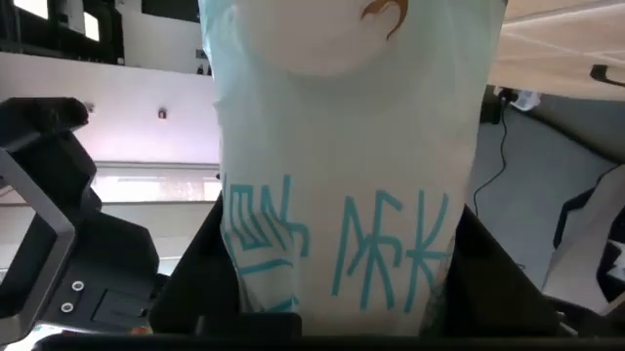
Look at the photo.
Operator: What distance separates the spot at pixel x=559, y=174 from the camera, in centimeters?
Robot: Roughly 106.2 cm.
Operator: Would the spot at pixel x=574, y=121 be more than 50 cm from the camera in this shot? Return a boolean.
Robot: true
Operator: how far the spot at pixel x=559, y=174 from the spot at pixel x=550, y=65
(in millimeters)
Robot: Straight line: 826 mm.
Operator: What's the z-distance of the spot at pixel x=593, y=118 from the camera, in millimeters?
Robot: It's 970 mm away.
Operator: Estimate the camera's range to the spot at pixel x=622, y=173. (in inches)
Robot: The spot at pixel x=622, y=173 sits about 29.6 in away.
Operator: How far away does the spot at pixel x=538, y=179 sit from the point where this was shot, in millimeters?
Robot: It's roughly 1128 mm from the lens.
